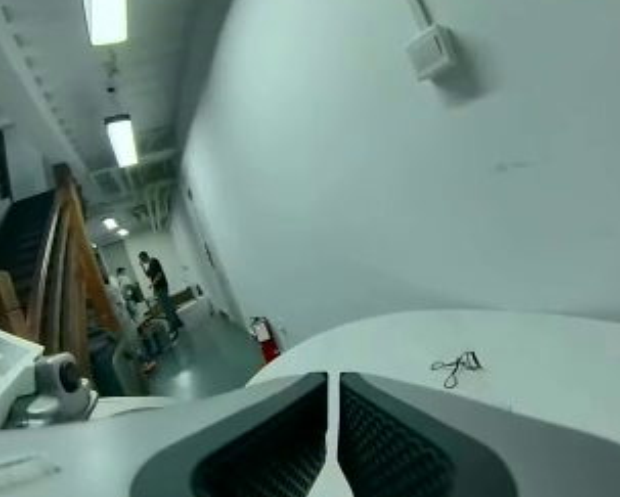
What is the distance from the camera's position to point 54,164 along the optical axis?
2.48 metres

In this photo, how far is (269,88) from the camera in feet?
3.76

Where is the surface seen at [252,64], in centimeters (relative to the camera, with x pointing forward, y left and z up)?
(118.4, 25.5, 77.8)

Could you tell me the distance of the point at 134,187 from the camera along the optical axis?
12.633 ft

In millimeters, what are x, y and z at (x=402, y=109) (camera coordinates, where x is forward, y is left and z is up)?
(657, -212, 324)

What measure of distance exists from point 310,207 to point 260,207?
53.6 centimetres

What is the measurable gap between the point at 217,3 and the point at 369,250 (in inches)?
56.72

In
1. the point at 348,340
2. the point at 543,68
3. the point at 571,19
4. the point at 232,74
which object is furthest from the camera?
the point at 232,74

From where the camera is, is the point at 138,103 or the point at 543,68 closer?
the point at 543,68

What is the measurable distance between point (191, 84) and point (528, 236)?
2407 mm

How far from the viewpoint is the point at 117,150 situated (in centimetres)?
251.3

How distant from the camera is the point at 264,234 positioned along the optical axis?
69.46 inches

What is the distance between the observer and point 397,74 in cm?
62.6

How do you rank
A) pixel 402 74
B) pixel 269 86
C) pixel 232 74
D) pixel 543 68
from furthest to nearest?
pixel 232 74 → pixel 269 86 → pixel 402 74 → pixel 543 68

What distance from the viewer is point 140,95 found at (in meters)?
2.36

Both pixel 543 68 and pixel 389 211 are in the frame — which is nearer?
pixel 543 68

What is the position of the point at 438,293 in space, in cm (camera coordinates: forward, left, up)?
(77.7, -34.0, -12.3)

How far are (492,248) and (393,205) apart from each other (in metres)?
0.29

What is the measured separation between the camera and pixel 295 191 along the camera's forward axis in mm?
1259

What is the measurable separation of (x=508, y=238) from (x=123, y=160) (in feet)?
10.80

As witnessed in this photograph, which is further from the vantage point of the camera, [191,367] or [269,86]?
[191,367]

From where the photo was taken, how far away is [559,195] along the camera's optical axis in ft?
1.42

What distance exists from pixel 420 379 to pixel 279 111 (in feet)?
3.43
